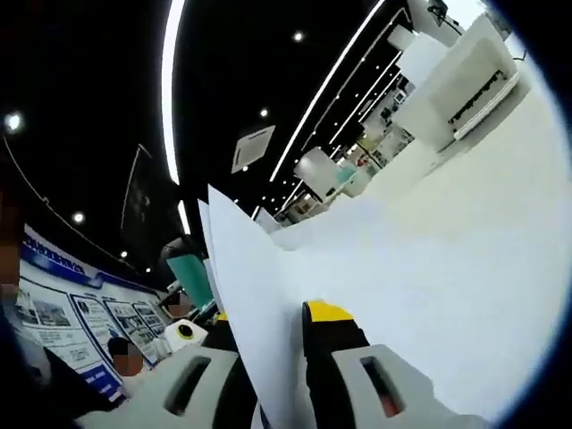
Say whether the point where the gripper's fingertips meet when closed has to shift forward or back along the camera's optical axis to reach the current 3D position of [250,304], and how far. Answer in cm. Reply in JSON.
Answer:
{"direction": "back", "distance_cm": 5.0}

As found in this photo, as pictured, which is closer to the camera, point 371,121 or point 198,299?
point 198,299

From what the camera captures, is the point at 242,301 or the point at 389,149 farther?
the point at 389,149

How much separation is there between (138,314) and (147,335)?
1.682 feet

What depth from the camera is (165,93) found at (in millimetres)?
1225

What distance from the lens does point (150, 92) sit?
1353 millimetres

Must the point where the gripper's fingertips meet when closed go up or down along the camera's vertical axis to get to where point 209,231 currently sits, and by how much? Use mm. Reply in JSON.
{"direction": "up", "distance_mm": 49}

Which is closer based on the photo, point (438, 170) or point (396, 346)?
point (396, 346)

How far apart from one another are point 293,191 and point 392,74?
214.28 inches

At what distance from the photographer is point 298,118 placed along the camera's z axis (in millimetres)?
4186

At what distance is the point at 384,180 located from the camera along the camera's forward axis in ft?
2.275

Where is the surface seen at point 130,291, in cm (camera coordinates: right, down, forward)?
(-310.1, 149.4, 261.0)

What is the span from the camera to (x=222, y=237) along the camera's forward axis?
85 millimetres

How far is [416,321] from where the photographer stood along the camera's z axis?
4.38 inches

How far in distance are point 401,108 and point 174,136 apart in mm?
2255

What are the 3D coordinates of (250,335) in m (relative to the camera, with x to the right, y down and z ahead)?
(-0.014, 0.049, 0.067)

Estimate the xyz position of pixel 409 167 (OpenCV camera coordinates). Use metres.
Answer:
(0.403, -0.162, 0.498)

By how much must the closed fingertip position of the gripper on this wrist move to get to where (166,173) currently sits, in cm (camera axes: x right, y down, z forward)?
(-49.2, -23.3, 51.4)

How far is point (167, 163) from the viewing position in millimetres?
2060

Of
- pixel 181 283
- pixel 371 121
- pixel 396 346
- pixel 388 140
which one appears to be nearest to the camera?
pixel 396 346

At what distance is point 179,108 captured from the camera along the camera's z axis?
1.888 meters

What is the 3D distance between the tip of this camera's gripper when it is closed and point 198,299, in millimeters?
716

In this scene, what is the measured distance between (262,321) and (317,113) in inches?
221.61

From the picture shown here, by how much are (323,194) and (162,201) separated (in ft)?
16.597

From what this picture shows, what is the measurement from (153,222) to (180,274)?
0.286 m

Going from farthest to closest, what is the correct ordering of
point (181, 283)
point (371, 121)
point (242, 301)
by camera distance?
point (371, 121) → point (181, 283) → point (242, 301)

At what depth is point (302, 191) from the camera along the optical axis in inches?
222.99
